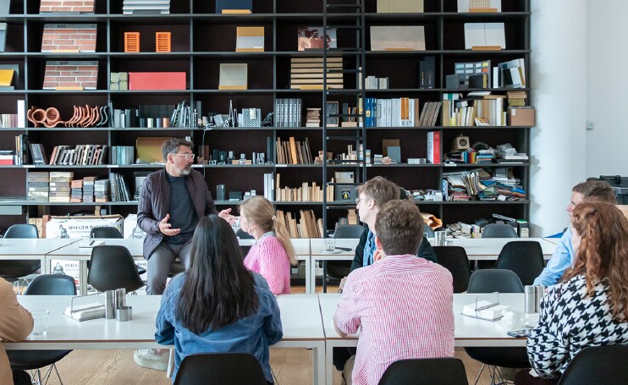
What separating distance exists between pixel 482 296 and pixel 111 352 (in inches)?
112

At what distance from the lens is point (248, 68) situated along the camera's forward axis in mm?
7404

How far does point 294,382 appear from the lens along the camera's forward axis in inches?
164

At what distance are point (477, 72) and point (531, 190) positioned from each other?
1.44 metres

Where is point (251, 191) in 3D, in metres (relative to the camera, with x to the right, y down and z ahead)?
(-0.71, -0.01, 7.37)

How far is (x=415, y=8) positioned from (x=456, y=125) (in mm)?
1369

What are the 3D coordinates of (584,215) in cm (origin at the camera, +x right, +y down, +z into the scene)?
(102, 9, 247)

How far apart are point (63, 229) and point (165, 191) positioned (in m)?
2.35

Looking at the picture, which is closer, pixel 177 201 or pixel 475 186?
pixel 177 201

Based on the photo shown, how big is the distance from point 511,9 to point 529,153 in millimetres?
1681

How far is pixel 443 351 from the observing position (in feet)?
7.88

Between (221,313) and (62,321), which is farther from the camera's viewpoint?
(62,321)

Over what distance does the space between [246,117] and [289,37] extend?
1099 millimetres

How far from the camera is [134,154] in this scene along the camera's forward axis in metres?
7.17

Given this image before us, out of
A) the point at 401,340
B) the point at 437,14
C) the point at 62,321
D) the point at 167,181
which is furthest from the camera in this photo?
the point at 437,14

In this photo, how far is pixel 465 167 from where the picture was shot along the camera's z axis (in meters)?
7.35

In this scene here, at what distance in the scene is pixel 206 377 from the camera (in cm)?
228

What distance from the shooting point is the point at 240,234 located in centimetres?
578

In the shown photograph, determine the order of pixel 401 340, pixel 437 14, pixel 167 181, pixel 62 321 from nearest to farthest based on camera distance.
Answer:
pixel 401 340, pixel 62 321, pixel 167 181, pixel 437 14

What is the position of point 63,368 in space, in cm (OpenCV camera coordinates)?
(-170, 120, 441)

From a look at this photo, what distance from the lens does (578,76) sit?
6.71 m

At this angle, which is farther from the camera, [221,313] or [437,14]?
[437,14]

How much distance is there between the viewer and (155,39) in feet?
24.0
